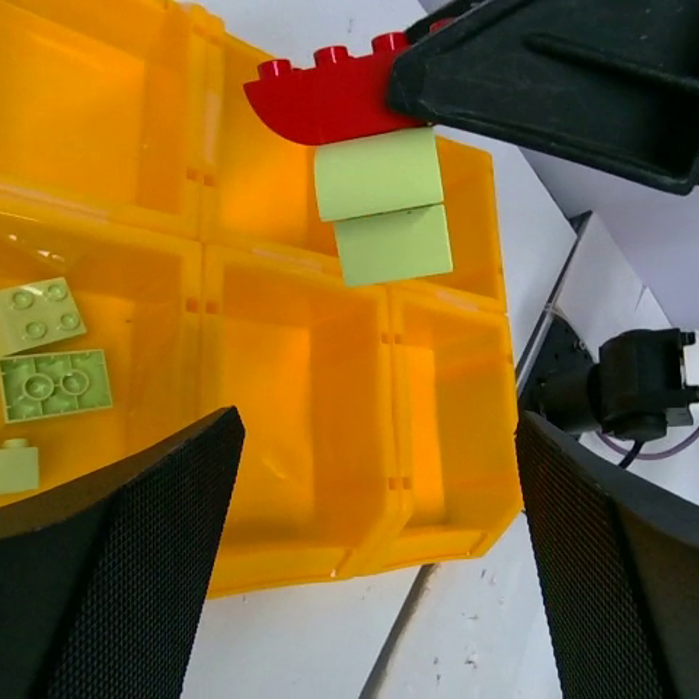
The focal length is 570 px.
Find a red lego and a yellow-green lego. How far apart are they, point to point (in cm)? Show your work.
Red lego: pixel (331, 102), depth: about 14.5 cm
Yellow-green lego: pixel (16, 319), depth: about 27.6 cm
Gap across the image: about 17.6 cm
Depth gap = 27.6 - 14.5 = 13.1 cm
Straight-line distance = sqrt(gap across the image^2 + depth gap^2) = sqrt(17.6^2 + 13.1^2) = 21.9 cm
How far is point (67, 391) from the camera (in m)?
0.280
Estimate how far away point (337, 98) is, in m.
0.145
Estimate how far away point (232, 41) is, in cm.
36.6
